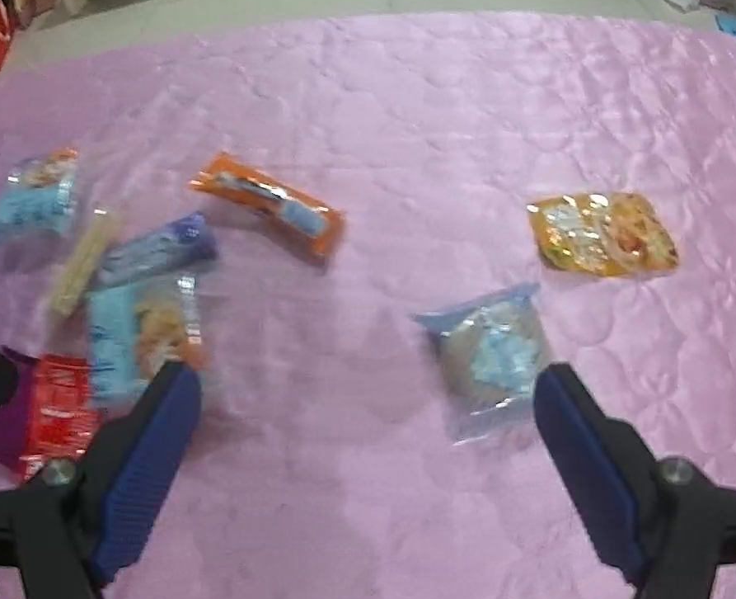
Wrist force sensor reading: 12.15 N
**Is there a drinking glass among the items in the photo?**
No, there is no drinking glass among the items.

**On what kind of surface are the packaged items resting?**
A pink quilted fabric

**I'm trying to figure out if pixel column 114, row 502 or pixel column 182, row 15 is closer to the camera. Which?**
Pixel column 114, row 502

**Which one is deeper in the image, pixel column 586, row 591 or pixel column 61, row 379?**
Pixel column 61, row 379

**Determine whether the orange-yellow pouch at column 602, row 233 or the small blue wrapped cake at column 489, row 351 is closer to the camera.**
The small blue wrapped cake

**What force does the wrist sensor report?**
12.15 N

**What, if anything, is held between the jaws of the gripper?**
The gripper is not holding anything between its jaws.

